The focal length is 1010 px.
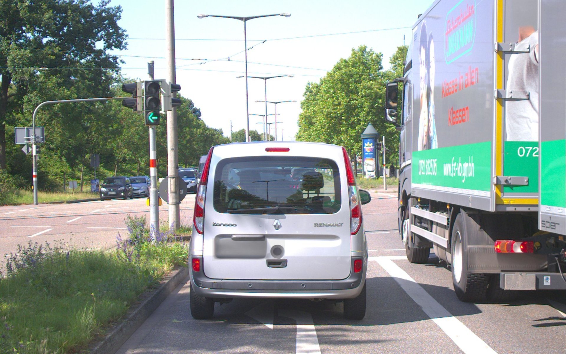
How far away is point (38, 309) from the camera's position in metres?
9.04

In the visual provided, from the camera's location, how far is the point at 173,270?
1303 cm

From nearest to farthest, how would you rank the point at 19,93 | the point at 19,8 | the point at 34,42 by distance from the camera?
the point at 19,8 < the point at 19,93 < the point at 34,42

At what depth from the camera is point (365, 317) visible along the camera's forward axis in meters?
9.57

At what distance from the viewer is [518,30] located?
925 centimetres

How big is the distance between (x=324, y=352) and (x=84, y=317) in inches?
78.5

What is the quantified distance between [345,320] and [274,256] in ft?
3.63

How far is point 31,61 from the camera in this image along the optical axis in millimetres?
65217

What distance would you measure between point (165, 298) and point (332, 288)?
2681 millimetres

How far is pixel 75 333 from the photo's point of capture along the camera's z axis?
25.6 ft

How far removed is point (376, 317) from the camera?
34.1 feet

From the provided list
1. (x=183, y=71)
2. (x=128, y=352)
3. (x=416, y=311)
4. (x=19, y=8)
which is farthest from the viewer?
(x=19, y=8)

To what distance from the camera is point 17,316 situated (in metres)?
8.70

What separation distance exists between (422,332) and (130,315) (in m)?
2.69

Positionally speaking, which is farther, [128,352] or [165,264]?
[165,264]

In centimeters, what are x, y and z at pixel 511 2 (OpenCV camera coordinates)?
(212, -156, 926)

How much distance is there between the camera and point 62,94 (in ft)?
214

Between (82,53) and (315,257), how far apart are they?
210 ft

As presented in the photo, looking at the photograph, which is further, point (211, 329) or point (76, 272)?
point (76, 272)

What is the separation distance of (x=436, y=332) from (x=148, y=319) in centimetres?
276

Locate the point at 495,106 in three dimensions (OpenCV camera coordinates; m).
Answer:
(1.97, -0.61, 9.32)

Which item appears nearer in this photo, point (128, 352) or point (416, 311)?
point (128, 352)

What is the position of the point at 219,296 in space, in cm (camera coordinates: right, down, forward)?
(-57, 113, 930)
